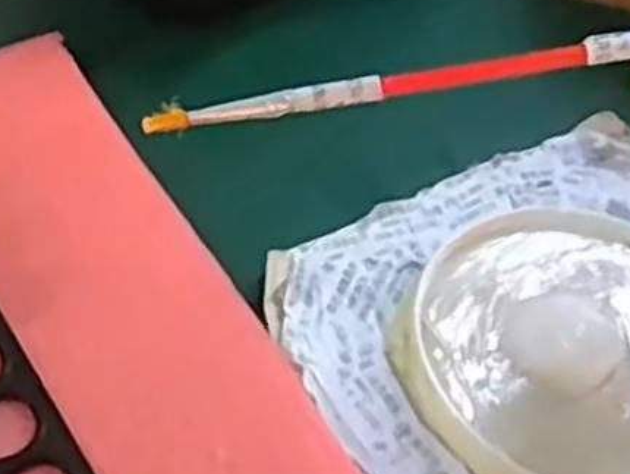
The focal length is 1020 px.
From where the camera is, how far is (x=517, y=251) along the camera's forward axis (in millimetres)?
399

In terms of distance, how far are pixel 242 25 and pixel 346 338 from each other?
0.18 metres

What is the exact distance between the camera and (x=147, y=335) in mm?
363

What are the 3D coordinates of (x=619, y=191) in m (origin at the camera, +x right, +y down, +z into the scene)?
(0.125, -0.020, 0.439)

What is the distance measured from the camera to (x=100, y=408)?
1.120 feet

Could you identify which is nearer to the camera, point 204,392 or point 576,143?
point 204,392

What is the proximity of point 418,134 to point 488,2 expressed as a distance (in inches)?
4.62

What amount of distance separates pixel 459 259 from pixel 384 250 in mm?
33

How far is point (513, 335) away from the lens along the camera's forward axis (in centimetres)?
36.8

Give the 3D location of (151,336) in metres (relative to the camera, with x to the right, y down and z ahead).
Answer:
(-0.058, 0.035, 0.363)

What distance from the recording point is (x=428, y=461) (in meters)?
0.35

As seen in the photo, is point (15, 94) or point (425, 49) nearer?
point (15, 94)

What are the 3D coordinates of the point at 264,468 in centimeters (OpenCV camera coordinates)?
(-1.7, 7.3, 33.8)

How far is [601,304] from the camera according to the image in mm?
383

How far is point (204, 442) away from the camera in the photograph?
34.1cm

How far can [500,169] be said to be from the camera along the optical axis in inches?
17.33

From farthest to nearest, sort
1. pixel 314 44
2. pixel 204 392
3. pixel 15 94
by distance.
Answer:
pixel 314 44 → pixel 15 94 → pixel 204 392

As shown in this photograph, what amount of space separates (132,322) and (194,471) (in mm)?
60

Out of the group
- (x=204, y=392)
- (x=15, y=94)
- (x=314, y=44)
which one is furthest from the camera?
(x=314, y=44)

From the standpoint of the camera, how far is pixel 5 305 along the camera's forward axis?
360 millimetres

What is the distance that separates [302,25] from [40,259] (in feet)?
0.59

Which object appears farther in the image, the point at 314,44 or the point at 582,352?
the point at 314,44
